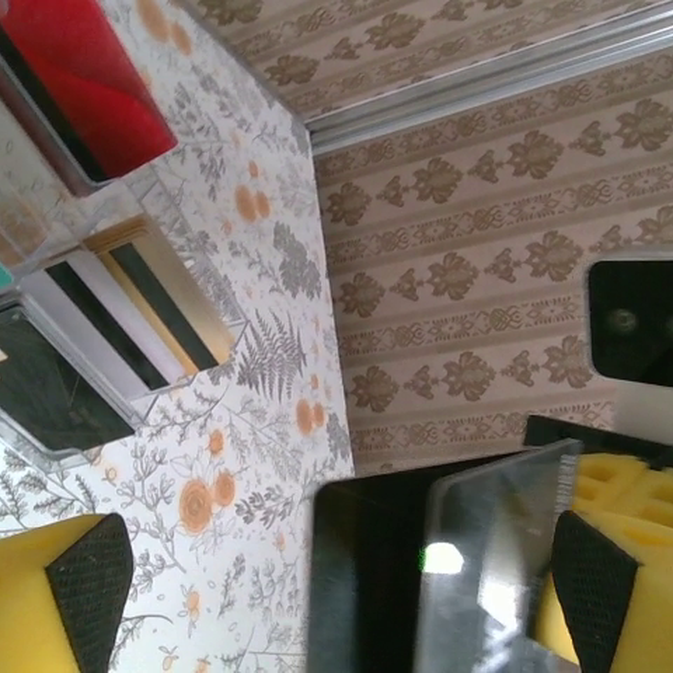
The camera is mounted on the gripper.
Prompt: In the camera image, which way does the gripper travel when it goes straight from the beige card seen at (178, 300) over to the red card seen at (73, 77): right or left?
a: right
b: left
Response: b

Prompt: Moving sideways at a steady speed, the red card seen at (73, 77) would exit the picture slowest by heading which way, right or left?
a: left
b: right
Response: b

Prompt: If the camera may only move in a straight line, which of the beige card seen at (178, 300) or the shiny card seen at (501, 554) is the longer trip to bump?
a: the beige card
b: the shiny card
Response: a

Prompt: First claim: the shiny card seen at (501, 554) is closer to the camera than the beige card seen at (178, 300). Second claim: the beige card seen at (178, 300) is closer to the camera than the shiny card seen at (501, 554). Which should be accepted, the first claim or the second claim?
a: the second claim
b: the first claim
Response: b

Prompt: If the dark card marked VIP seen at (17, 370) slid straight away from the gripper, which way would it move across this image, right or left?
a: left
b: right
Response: a

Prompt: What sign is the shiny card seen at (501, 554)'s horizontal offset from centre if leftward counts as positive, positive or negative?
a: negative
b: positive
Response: a

